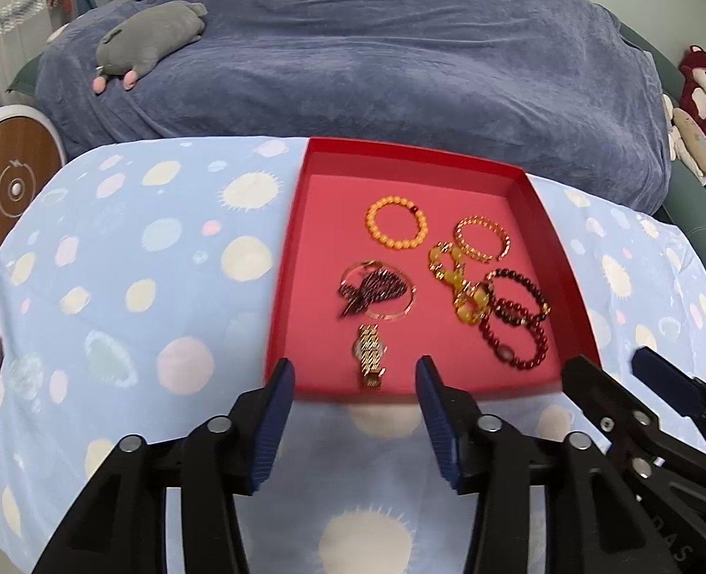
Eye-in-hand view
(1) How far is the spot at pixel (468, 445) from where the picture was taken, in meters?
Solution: I'd say 0.073 m.
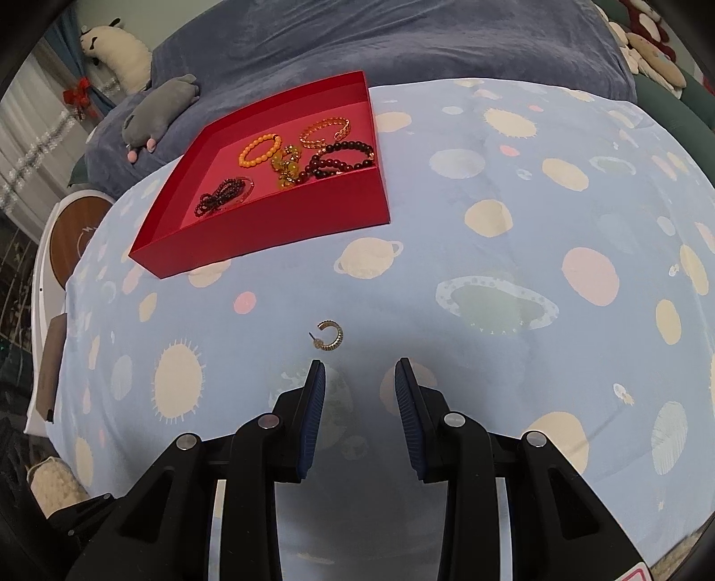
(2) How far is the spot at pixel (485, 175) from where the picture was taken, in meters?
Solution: I'd say 0.191 m.
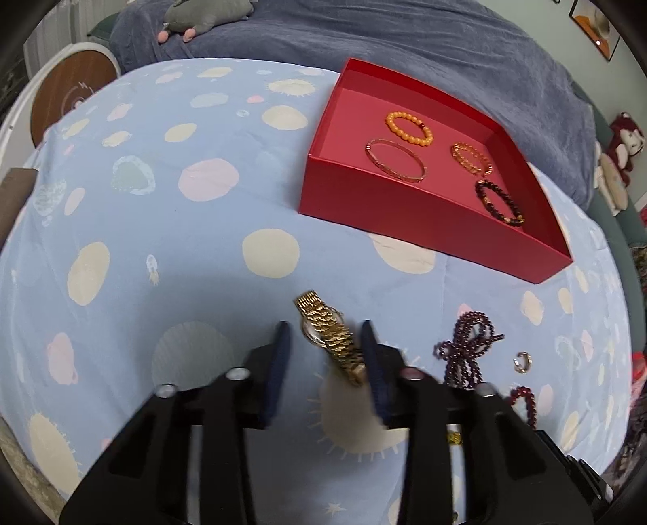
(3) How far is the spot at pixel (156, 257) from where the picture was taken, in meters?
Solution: I'd say 0.128 m.
